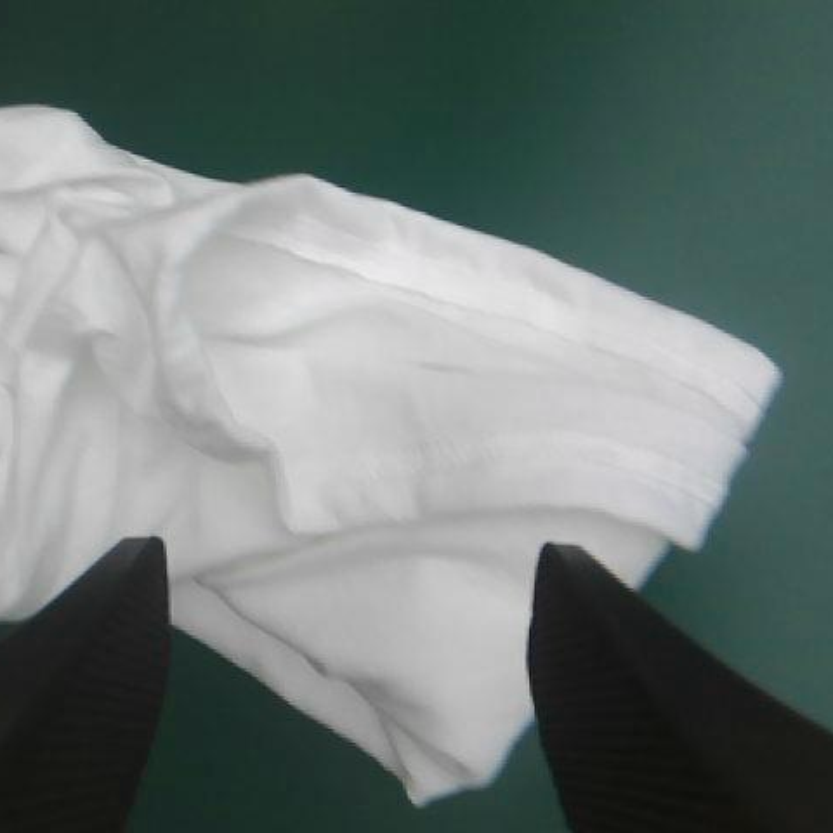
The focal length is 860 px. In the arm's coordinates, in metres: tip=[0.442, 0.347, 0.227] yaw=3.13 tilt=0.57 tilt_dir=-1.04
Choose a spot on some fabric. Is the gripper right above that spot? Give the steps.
Fabric: pixel (354, 398)
Going straight down, the gripper lands at: (470, 548)
Offset right in the image ≈ -0.027 m
Offset up in the image ≈ 0.038 m
Image right, in the arm's axes = (cos(yaw), sin(yaw)) = (cos(3.13), sin(3.13)) = (-1.000, 0.012)
Image up, in the arm's axes = (-sin(yaw), cos(yaw)) = (-0.012, -1.000)
Move = offset right × image right + offset up × image up = -0.027 × (-1.000, 0.012) + 0.038 × (-0.012, -1.000) = (0.027, -0.038) m
New position = tip + move = (0.442, 0.347) + (0.027, -0.038) = (0.469, 0.309) m
Length of the move = √(0.027² + (-0.038)²) = 0.047 m
Lined up (within 0.02 m)? 0.047 ≥ 0.02, so no
